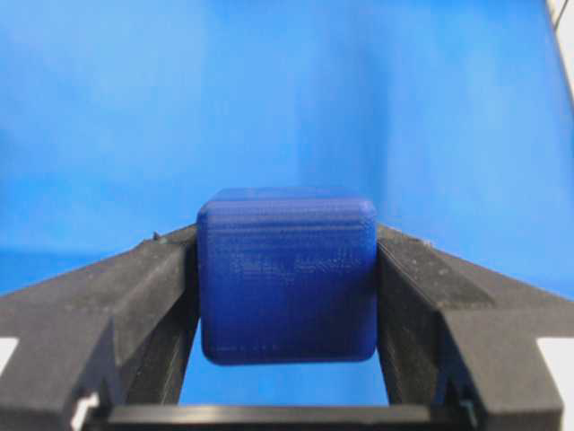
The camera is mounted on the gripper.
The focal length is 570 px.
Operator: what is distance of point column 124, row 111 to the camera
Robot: 45 centimetres.
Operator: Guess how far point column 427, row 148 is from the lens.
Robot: 47 centimetres.
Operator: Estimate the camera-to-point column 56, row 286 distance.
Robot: 10 centimetres.
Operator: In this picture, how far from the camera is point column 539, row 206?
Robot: 46 centimetres.
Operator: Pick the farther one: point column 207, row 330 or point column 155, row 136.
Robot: Point column 155, row 136.
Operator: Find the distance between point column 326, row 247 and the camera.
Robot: 13 centimetres.
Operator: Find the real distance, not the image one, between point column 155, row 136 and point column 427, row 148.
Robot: 22 centimetres.
